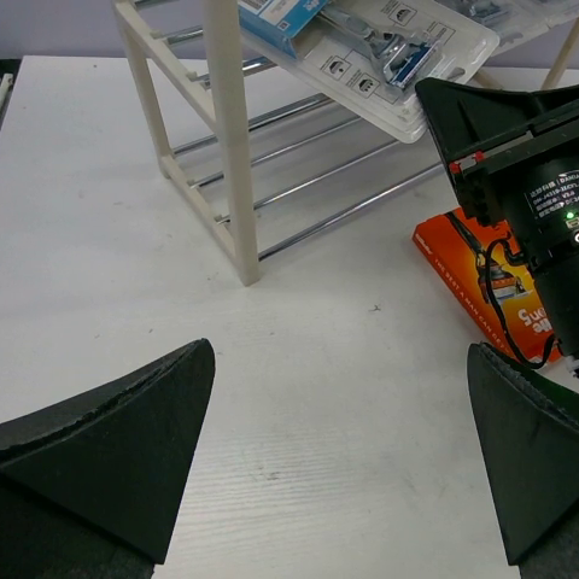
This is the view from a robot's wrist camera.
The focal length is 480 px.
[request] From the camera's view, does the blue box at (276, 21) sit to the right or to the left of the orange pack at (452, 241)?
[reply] Left
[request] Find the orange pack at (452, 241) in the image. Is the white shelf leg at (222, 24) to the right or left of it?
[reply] Left
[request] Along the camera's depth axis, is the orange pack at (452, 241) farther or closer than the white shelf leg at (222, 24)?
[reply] Farther
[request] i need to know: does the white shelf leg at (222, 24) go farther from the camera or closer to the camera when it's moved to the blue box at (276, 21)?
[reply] Farther
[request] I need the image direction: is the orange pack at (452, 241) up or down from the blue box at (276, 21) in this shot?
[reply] Down
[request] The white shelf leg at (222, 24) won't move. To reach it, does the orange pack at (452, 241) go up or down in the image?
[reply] Up
